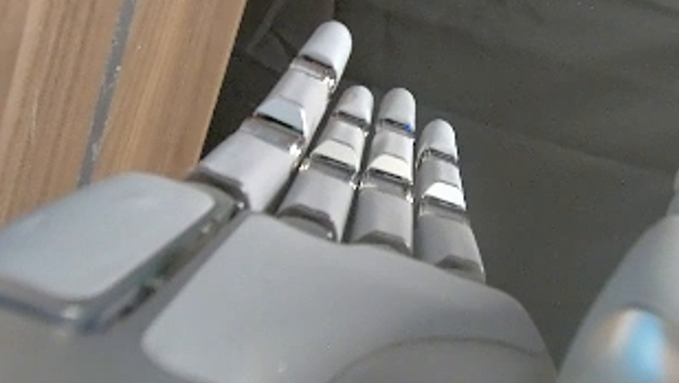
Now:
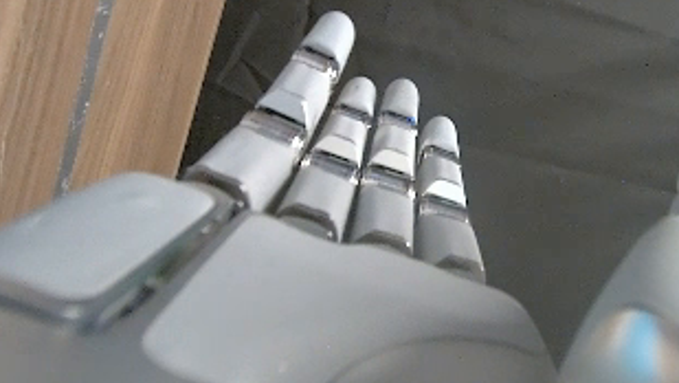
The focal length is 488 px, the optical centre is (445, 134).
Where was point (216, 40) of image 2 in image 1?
[246, 9]
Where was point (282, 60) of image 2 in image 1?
[311, 32]
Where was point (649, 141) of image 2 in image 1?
out of view
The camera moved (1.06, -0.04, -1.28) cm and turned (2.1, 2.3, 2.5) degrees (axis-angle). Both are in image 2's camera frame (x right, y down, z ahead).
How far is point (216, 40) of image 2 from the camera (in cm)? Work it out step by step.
Same point in image 1: (246, 9)
Lens distortion: small, but non-square pixels can throw off triangulation
Depth ≈ 58.8 cm
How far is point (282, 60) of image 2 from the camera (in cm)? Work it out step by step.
Same point in image 1: (311, 32)
Lens distortion: small, but non-square pixels can throw off triangulation
Depth ≈ 60.8 cm
